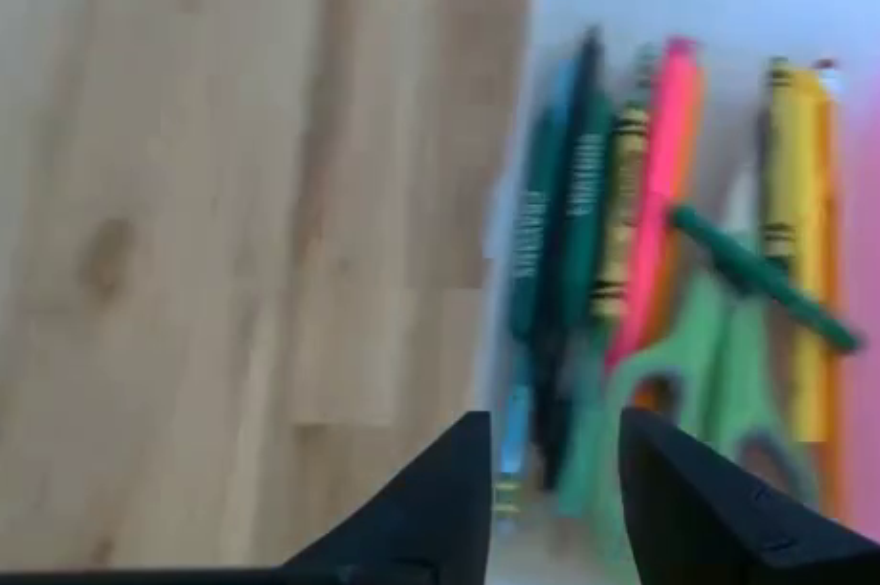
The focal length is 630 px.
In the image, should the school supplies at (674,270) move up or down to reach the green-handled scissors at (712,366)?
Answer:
down
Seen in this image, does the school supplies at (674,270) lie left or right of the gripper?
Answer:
right
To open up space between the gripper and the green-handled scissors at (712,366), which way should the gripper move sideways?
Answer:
left
